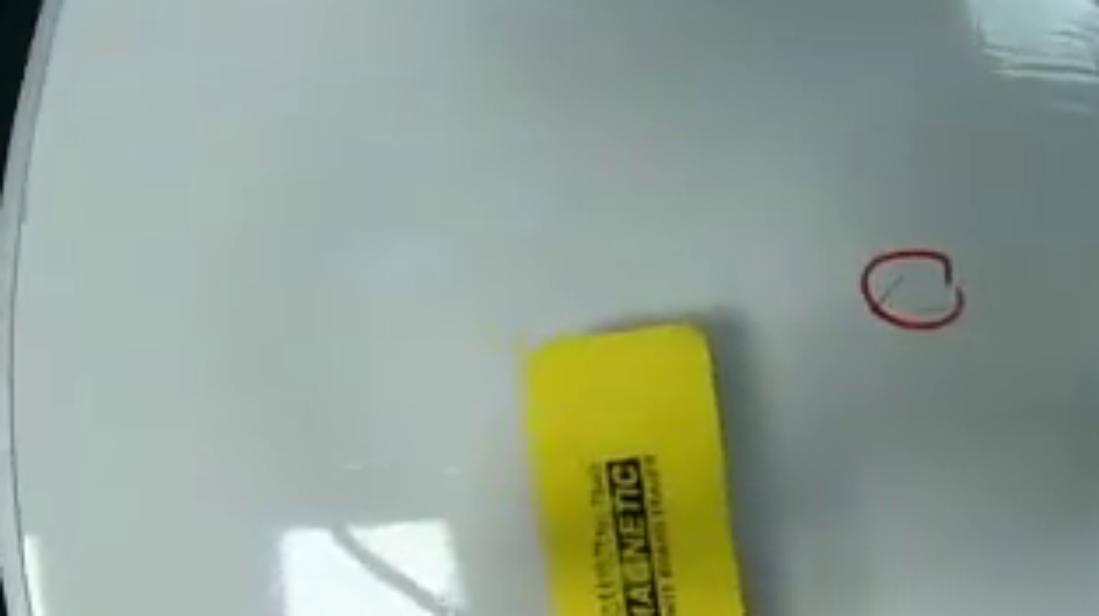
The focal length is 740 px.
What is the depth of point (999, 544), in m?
0.20
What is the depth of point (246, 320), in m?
0.21
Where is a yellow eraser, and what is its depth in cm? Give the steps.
Location: (621, 404)
Endpoints: (547, 552), (731, 527)
Size in the image = sqrt((731 - 547)^2 + (552 - 527)^2) = 186 px
Actual size ≈ 4.6 cm
Depth = focal length * actual size / size in the image = 740 * 4.6 / 186 = 18.3 cm
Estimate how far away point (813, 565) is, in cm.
20.4
